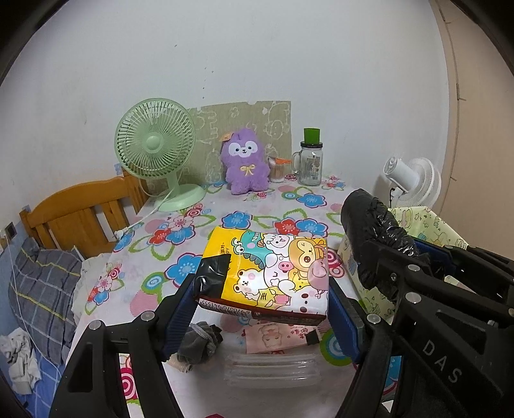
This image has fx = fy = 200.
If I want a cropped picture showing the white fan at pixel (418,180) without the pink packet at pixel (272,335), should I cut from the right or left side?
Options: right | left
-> left
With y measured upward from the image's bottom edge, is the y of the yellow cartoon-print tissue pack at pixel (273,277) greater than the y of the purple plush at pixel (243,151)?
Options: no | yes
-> no
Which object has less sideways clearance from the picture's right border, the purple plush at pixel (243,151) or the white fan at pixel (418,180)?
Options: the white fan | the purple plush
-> the white fan
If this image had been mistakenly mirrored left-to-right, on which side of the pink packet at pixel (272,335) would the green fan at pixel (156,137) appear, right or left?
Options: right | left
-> right
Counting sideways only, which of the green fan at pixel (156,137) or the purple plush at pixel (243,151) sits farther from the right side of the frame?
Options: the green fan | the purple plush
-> the green fan
